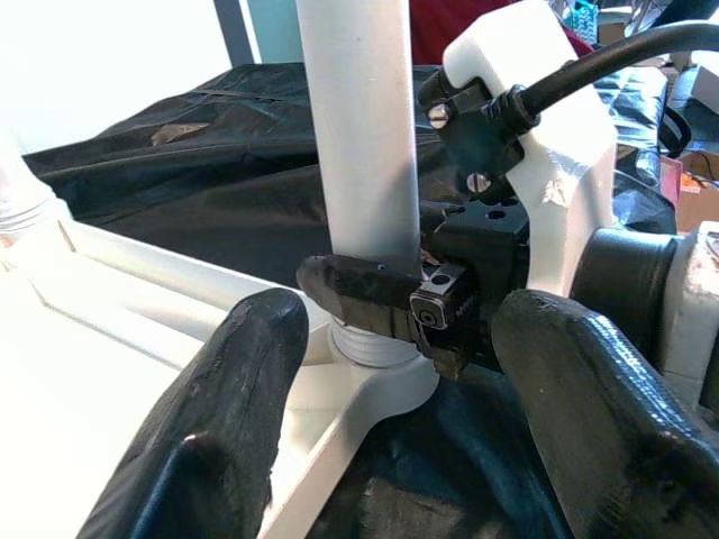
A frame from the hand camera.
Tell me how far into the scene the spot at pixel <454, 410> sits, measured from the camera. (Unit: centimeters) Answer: 20.7
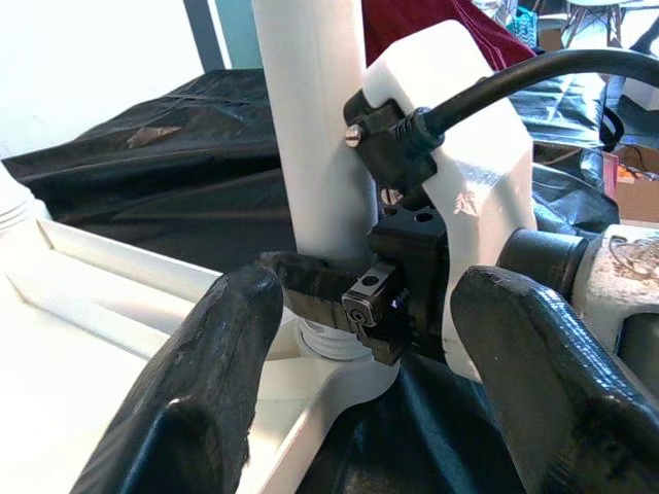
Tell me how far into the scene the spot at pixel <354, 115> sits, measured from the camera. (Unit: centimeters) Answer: 13.4
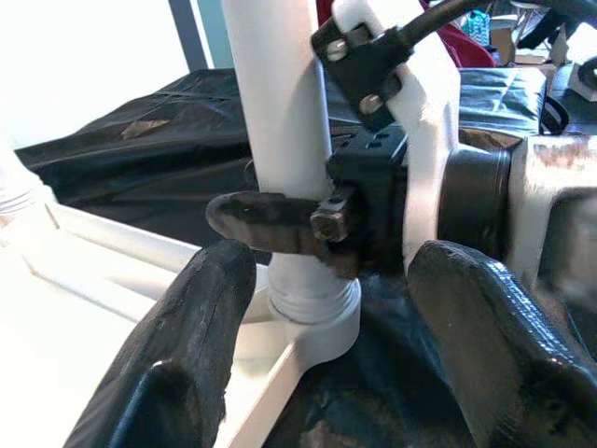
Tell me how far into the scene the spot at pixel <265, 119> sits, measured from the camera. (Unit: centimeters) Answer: 15.0
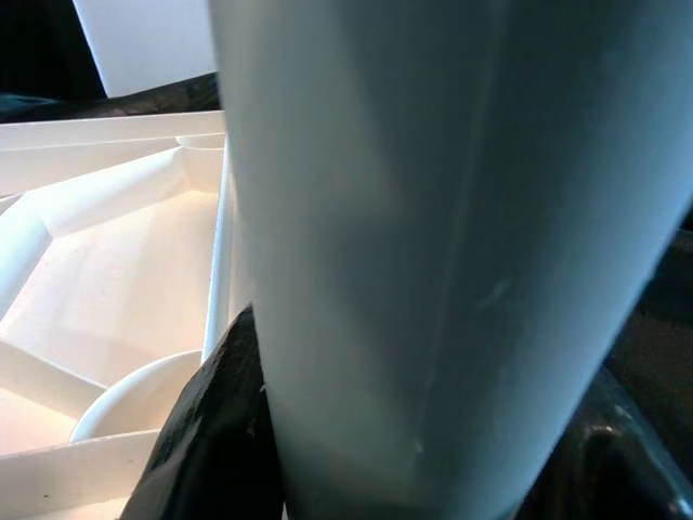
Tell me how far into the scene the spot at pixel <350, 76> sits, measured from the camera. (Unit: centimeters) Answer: 4.2
